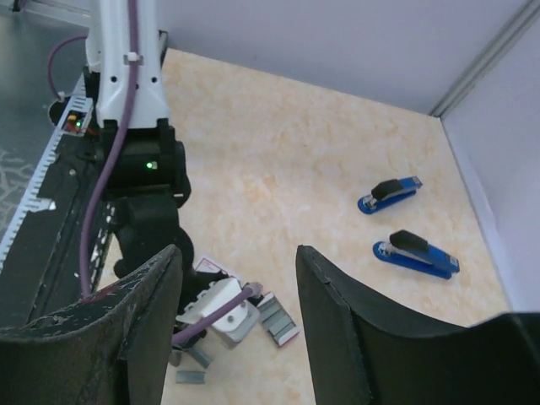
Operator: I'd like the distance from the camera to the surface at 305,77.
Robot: roughly 925 mm
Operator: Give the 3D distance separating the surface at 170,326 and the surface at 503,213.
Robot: roughly 825 mm
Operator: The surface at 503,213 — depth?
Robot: roughly 772 mm
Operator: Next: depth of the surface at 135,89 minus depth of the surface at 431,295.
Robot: roughly -330 mm
